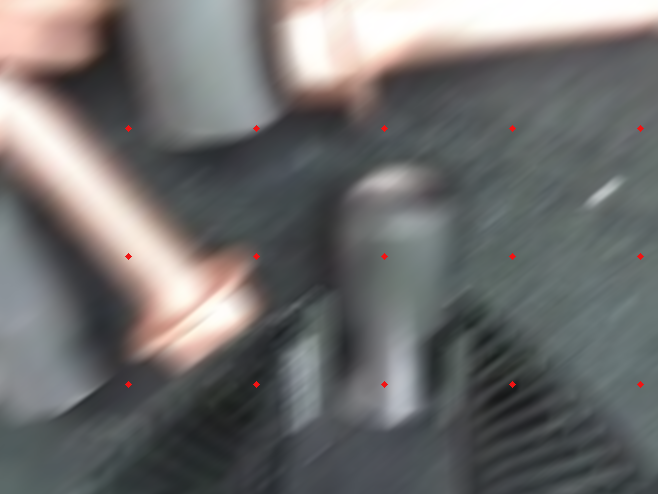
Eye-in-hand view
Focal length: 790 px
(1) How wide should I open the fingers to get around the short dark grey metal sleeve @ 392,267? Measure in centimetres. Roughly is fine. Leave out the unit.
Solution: 2
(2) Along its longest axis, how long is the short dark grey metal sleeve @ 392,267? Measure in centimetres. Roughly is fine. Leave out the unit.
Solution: 4
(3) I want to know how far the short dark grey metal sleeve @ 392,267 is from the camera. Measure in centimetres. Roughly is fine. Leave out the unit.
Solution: 11
